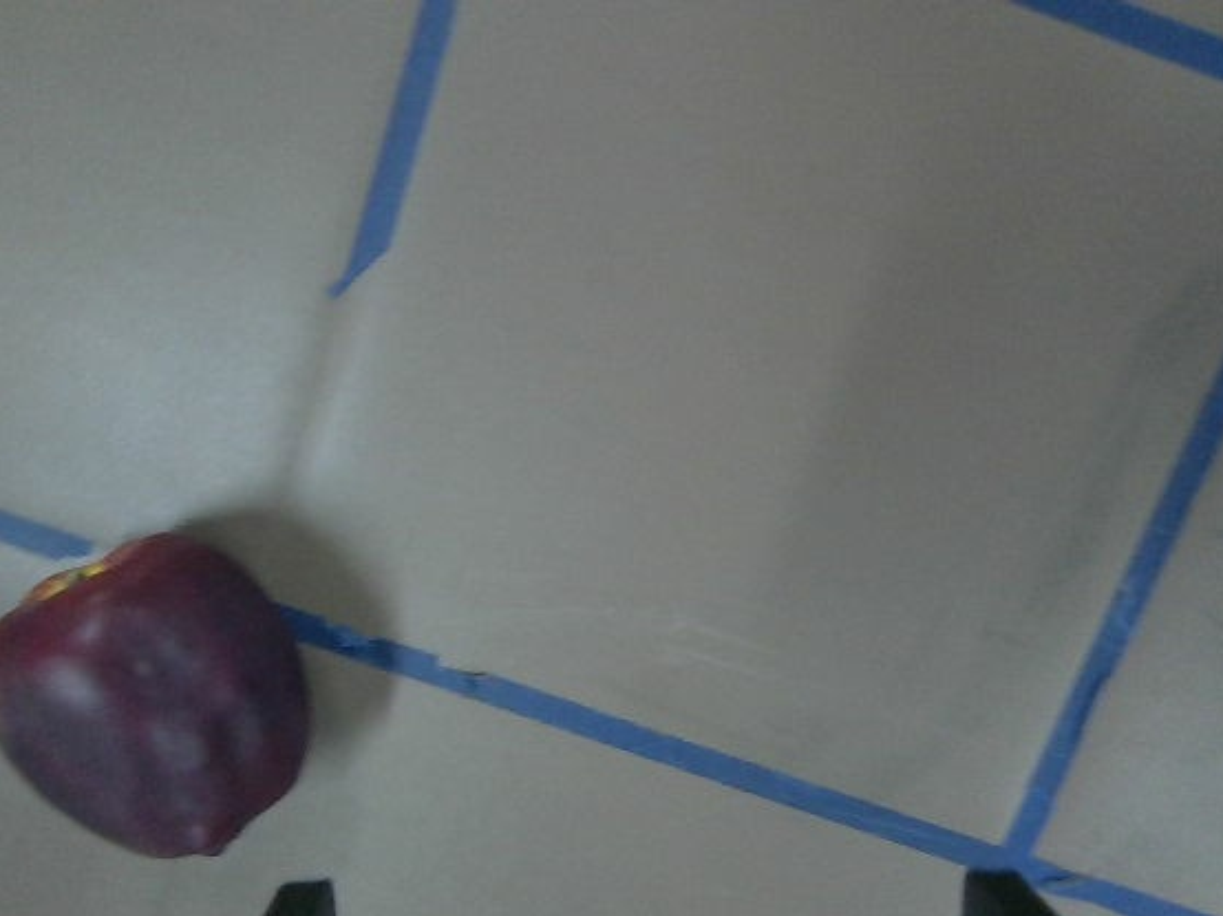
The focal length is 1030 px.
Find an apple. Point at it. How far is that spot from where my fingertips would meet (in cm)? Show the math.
Where the fingertips would meet: pixel (642, 899), depth ~ 16.0 cm
Apple: pixel (144, 689), depth ~ 26.3 cm
Ahead = object depth - fingertip depth = 26.3 - 16.0 = 10.3 cm
Right of the fingertips ~ -12.0 cm
Down from the fingertips ~ -1.7 cm
Straight-line distance = sqrt(ahead**2 + right**2 + down**2) = sqrt(10.3**2 + (-12.0)**2 + (-1.7)**2) = 15.9 cm
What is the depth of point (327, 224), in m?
0.29
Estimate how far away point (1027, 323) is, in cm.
28.7
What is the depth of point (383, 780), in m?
0.33
